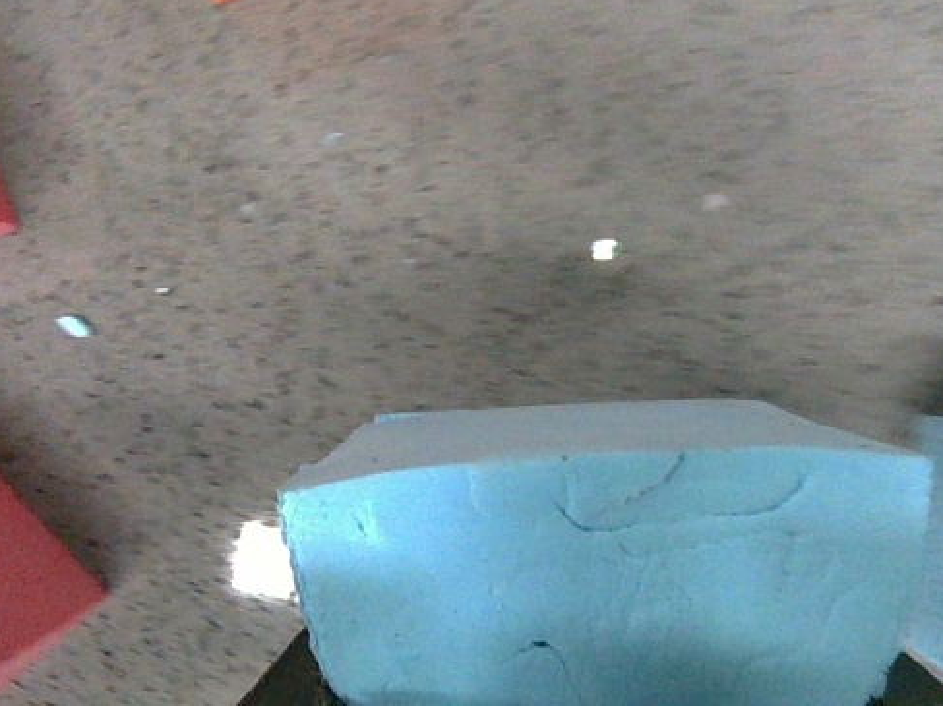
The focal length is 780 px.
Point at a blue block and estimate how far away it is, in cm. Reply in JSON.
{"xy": [608, 625], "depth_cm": 7.2}
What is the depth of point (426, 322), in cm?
18.3
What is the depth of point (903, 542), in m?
0.074
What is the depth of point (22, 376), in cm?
17.6
